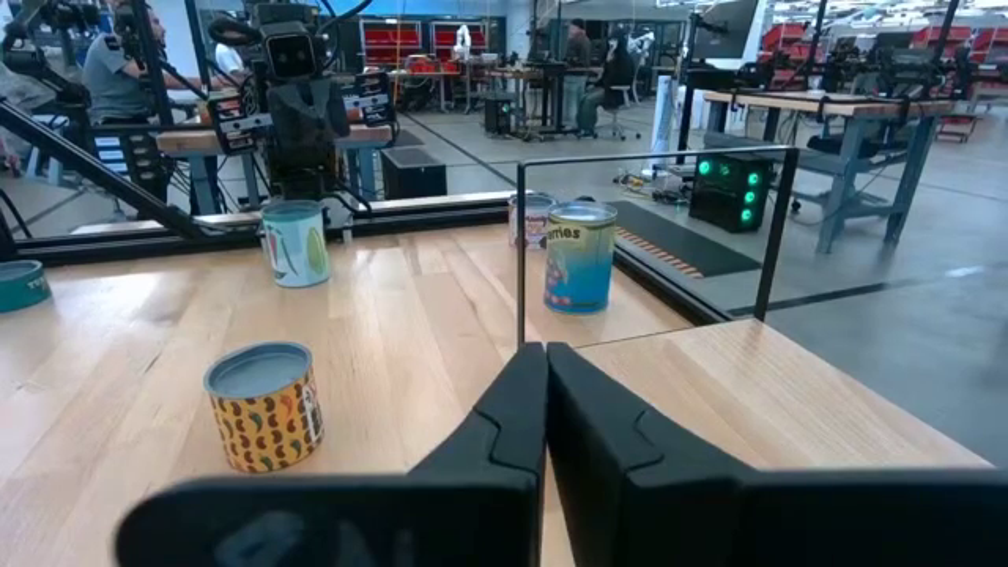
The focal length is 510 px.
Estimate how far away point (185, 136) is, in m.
1.78
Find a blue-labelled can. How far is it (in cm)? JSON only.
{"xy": [583, 221], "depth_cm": 47.7}
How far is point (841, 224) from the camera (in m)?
3.18
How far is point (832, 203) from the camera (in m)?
3.17
